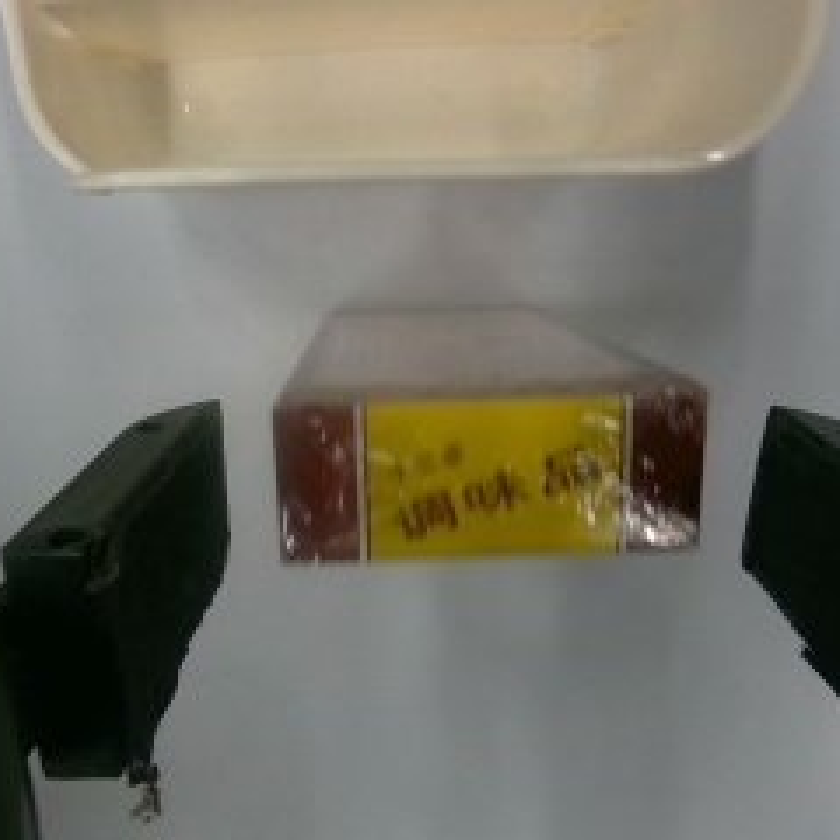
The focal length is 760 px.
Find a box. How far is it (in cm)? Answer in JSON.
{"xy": [481, 439], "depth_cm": 10.2}
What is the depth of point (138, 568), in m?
0.074
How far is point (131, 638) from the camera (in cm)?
7.2
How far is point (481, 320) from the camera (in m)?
0.206
